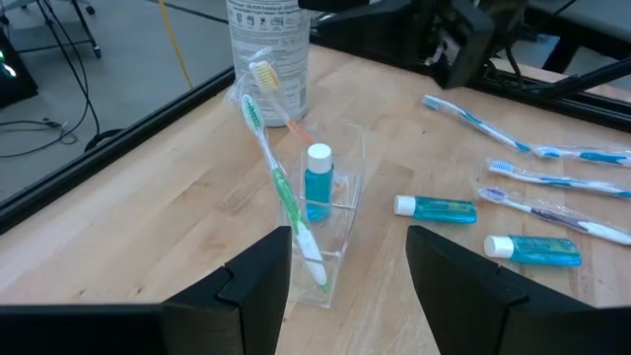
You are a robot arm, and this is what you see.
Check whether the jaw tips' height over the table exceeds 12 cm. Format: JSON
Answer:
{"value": true}
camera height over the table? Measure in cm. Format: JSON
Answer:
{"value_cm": 29.2}
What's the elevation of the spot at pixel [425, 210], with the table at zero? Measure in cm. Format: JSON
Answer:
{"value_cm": 1.6}
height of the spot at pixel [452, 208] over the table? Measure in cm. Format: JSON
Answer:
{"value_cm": 1.8}
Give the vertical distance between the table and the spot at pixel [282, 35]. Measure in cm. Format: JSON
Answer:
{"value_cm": 13.6}
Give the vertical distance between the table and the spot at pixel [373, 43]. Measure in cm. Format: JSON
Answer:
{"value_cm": 19.3}
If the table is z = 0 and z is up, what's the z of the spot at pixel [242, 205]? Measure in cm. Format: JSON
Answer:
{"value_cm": 0.0}
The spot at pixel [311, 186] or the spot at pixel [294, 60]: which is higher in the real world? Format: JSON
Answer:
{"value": "spot at pixel [294, 60]"}
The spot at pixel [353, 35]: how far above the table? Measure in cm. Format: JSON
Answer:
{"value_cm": 19.8}
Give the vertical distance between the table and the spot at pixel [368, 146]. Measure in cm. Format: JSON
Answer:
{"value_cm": 0.0}
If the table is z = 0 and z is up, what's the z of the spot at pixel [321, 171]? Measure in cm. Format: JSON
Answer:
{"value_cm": 7.9}
